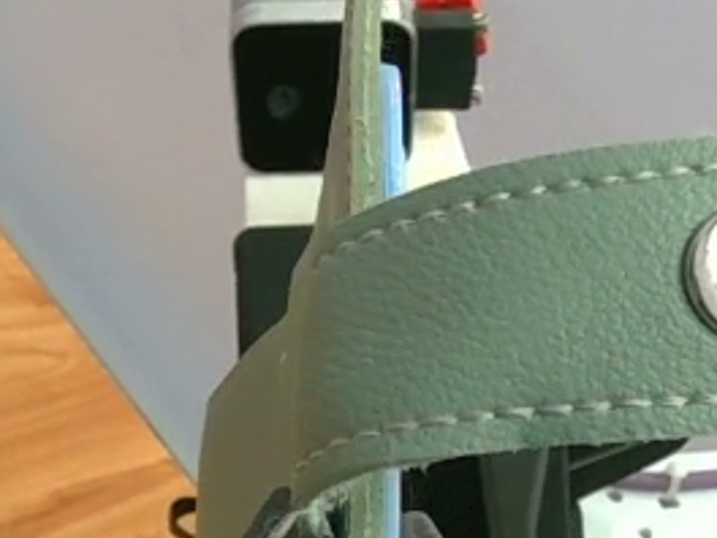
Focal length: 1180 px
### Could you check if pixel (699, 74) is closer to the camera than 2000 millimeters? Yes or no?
Yes

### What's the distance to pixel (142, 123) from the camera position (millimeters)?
Maybe 1007 millimeters.

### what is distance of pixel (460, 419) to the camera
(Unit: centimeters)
I'd say 9.2 centimeters.

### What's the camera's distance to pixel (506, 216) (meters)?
Roughly 0.093 meters from the viewpoint.

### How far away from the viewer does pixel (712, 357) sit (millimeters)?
Depth: 89 millimeters.

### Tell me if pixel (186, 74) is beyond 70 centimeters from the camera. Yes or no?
Yes

